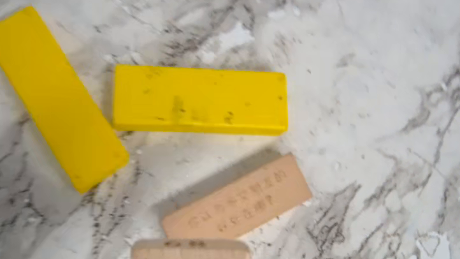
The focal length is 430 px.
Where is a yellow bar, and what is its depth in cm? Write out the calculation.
Pixel: (90, 152)
Endpoints: (5, 19), (106, 177)
Size in the image = √((106 − 5)² + (177 − 19)²) = 188 px
Actual size ≈ 9.1 cm
Distance from the camera = focal length × actual size ÷ size in the image = 430 × 9.1 ÷ 188 = 20.8 cm
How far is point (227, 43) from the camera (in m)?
0.24
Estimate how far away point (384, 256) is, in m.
0.23
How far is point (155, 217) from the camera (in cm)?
22.1
